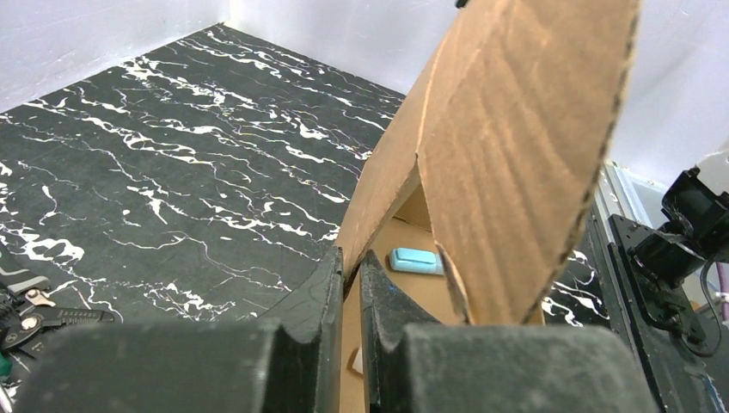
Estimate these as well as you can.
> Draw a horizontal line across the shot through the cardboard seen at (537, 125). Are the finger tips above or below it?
below
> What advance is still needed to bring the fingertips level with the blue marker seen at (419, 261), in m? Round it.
0.12 metres
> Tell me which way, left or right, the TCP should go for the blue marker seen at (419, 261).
right
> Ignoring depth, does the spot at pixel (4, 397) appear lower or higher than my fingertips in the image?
lower
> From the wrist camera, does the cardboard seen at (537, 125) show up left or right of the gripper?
right
